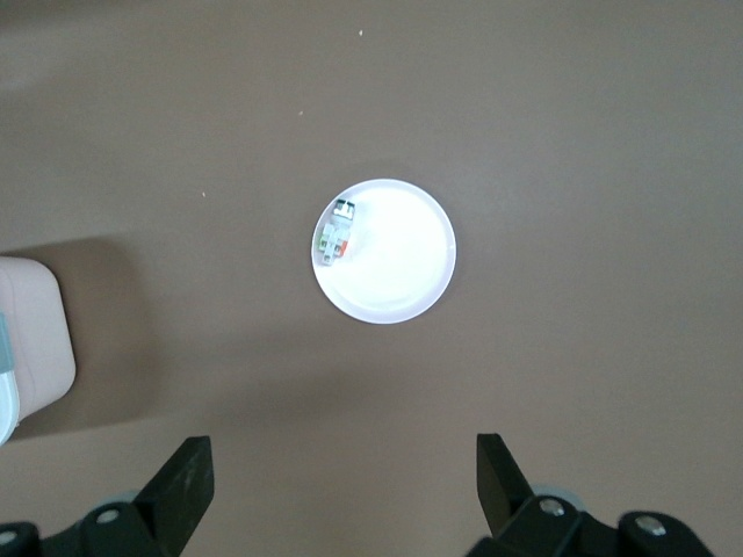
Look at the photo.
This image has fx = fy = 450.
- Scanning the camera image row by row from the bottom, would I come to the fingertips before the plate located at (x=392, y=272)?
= yes
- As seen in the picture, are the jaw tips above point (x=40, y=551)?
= yes
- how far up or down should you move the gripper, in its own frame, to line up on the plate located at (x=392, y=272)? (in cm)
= 2.1 up
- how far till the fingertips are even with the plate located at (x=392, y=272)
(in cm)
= 43.2
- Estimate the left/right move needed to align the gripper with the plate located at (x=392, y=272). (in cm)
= 3.9 to the right
